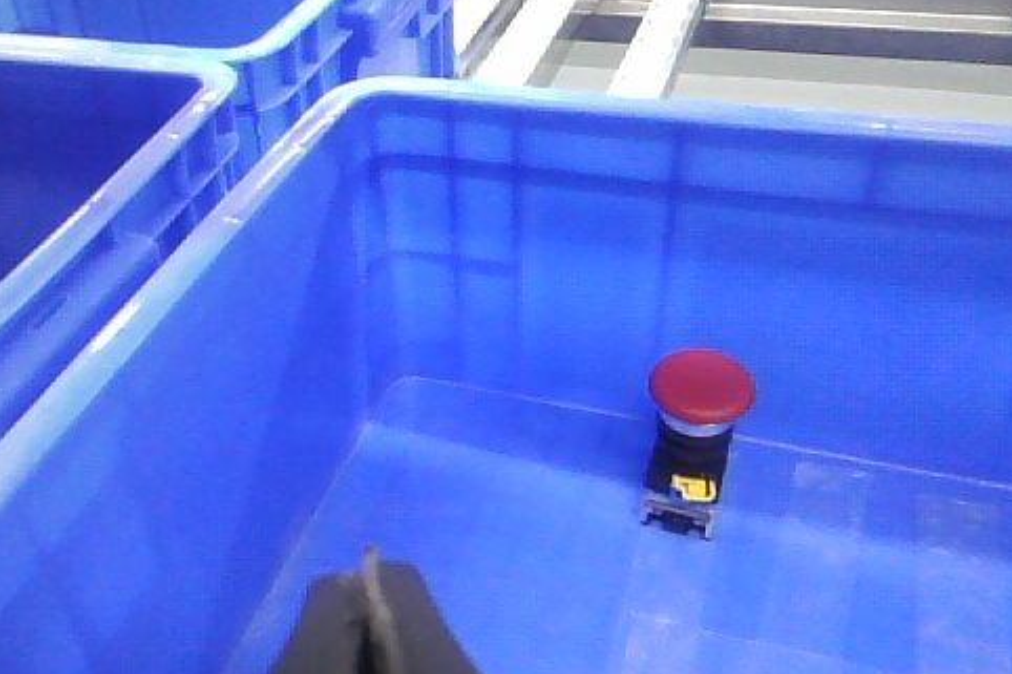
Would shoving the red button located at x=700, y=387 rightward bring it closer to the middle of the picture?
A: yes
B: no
B
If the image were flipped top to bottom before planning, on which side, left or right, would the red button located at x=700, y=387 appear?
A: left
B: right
B
